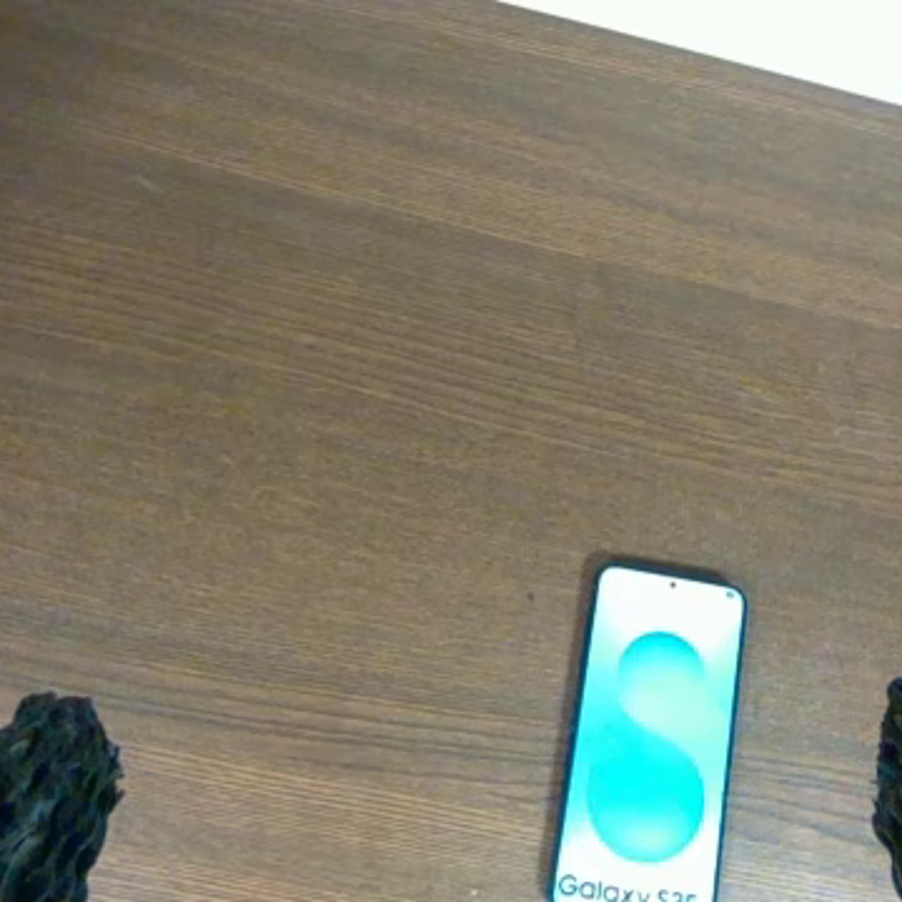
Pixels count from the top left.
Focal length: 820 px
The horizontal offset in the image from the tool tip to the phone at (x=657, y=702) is 7 centimetres to the right.
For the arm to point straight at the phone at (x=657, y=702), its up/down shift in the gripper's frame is 20 centimetres down.
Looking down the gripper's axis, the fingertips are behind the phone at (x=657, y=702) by 22 centimetres.
